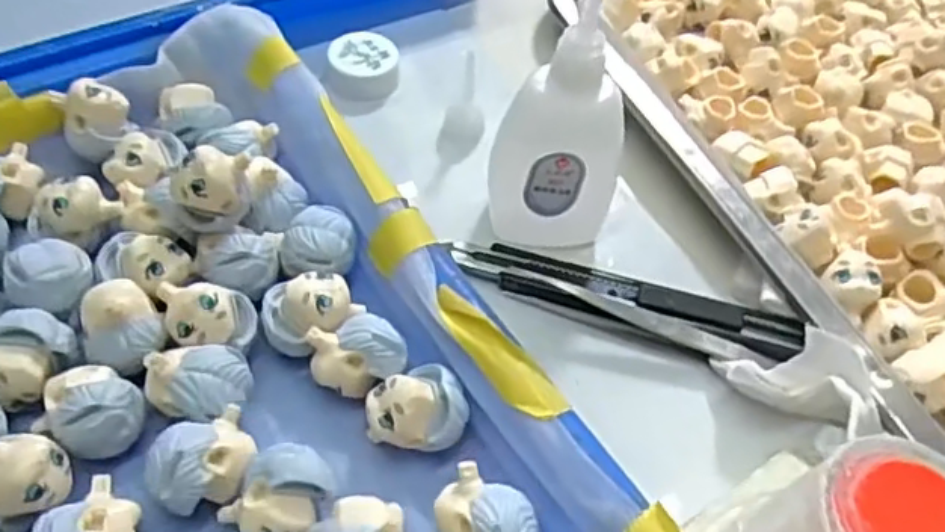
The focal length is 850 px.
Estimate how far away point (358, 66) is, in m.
0.344
